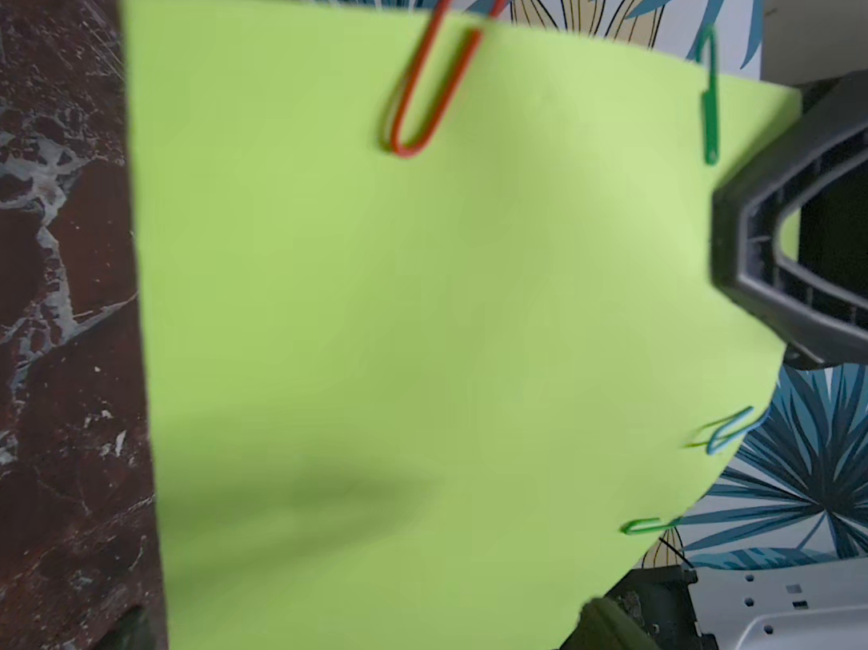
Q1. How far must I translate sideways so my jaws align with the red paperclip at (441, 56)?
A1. Right: 0.8 cm.

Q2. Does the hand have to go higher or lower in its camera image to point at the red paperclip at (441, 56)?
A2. Up.

